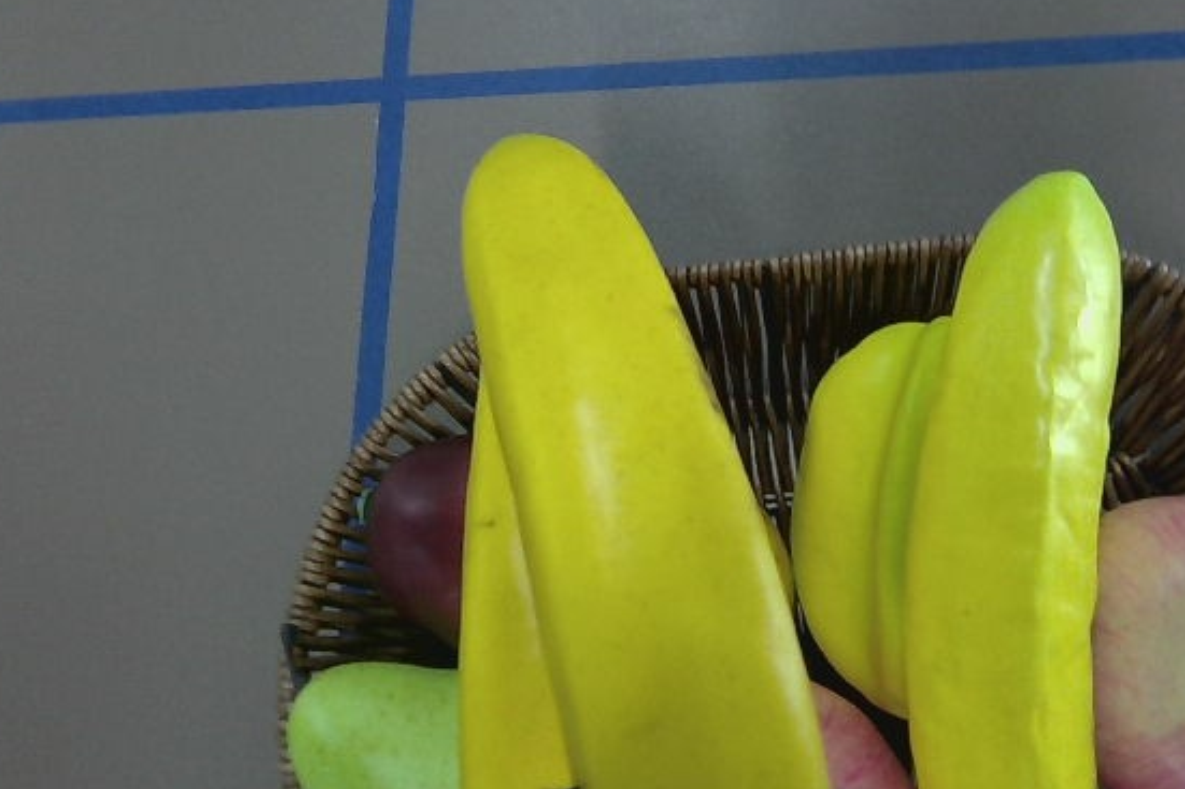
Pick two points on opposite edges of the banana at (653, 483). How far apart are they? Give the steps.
Real size: about 2.9 cm
Edge pixels: (520, 516), (741, 463)
Size in pixels = sqrt((741 - 520)^2 + (516 - 463)^2) = 227 px
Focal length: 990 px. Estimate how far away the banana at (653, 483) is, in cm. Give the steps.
Depth = focal length * real size / size in pixels = 990 * 2.9 / 227 = 12.6 cm
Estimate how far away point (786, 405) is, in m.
0.32
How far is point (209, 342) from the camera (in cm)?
36.4
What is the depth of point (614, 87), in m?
0.36
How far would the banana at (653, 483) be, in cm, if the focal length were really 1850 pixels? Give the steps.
Depth = focal length * real size / size in pixels = 1850 * 2.9 / 227 = 23.6 cm
